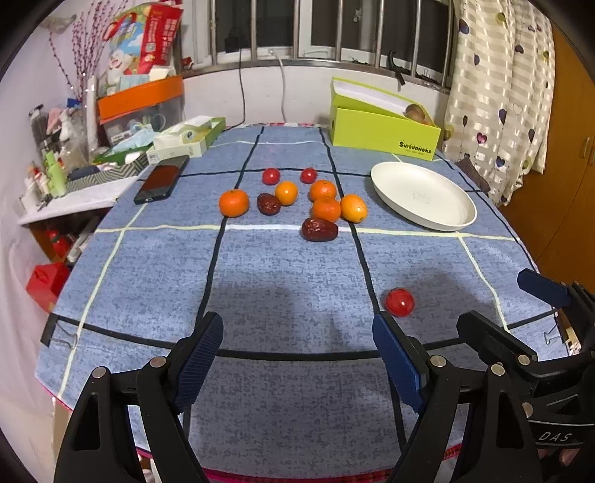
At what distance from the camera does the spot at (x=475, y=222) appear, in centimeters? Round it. I'd estimate 31 cm.
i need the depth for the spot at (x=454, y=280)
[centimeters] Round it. It's 22 cm away.
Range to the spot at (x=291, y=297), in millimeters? 210 mm from the camera.
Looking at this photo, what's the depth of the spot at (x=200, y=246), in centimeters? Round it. Somewhere near 25 cm.
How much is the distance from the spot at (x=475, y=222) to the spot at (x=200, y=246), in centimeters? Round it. They're about 43 cm apart.
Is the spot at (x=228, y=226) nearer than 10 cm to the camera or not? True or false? False.
